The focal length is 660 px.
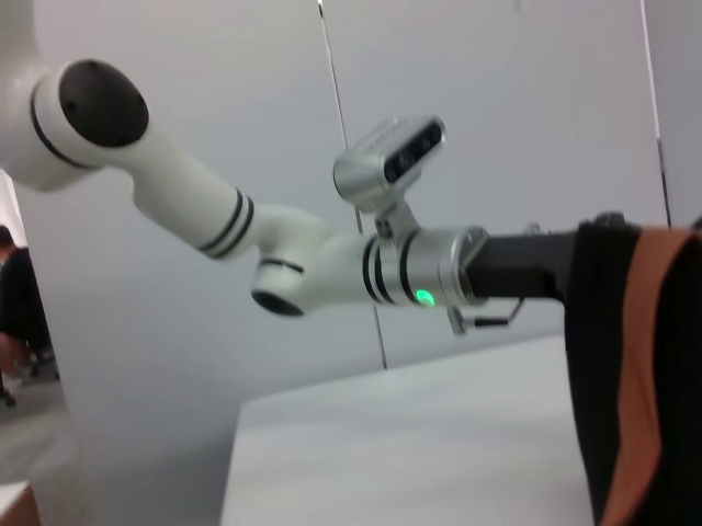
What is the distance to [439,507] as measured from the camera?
482 mm

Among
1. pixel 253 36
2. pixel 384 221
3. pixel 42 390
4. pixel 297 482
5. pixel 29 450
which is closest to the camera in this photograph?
pixel 384 221

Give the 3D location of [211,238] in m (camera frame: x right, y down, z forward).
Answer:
(-0.117, -0.021, 0.524)

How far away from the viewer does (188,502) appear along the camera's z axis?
2.756ft

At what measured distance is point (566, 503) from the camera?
1.502 ft

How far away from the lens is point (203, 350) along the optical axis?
0.82 m

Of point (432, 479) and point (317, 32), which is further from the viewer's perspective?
point (317, 32)

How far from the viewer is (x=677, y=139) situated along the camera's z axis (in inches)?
32.41

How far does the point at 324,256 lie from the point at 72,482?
2.24 meters

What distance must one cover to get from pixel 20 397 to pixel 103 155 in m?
3.89

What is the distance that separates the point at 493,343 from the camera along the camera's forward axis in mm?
864

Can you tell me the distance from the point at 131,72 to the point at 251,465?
47.5 cm

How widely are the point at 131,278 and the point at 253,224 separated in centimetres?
32.6

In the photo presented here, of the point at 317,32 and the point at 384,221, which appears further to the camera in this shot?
the point at 317,32

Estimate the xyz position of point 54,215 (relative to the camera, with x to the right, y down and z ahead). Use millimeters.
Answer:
(-359, -59, 790)

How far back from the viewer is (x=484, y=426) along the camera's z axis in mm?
611

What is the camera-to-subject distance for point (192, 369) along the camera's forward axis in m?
0.82

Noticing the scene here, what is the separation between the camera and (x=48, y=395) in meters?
3.75

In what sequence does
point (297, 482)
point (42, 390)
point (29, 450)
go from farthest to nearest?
point (42, 390) > point (29, 450) > point (297, 482)

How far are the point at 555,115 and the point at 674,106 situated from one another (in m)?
0.14

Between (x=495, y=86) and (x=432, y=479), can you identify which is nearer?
(x=432, y=479)

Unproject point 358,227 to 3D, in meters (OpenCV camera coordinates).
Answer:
(-0.001, -0.048, 0.835)

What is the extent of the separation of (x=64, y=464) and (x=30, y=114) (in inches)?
98.53
